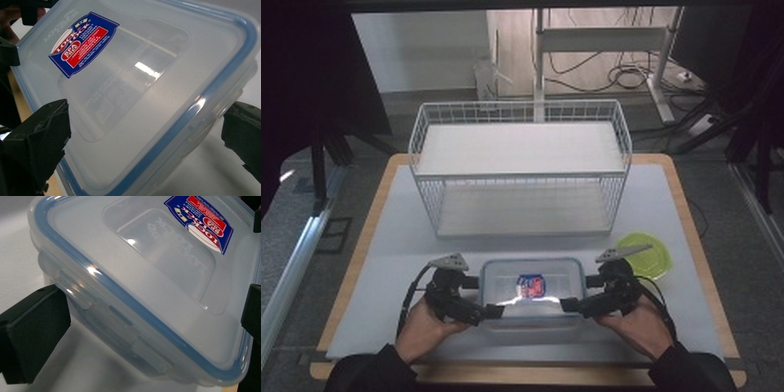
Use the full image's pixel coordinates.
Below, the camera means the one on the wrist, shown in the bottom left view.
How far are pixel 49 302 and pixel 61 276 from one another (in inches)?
0.50

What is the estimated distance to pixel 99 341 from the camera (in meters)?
0.128

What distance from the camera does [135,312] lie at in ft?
0.243

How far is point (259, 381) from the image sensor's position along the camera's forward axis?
0.586 feet

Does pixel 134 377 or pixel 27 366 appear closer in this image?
pixel 27 366

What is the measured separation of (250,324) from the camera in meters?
0.083

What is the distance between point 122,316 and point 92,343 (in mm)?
59

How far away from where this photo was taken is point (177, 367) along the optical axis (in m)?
0.078

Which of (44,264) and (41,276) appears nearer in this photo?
(44,264)

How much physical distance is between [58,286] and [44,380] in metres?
0.061

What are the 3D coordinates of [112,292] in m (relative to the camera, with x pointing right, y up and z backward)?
(-0.007, 0.001, -0.074)

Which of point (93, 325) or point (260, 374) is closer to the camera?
point (93, 325)

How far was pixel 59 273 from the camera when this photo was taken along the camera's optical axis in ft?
0.266

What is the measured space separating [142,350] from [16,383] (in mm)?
48

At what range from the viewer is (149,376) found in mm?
129

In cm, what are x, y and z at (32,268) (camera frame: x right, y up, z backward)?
(-7.2, 1.9, -13.5)

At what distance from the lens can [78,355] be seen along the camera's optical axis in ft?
0.390
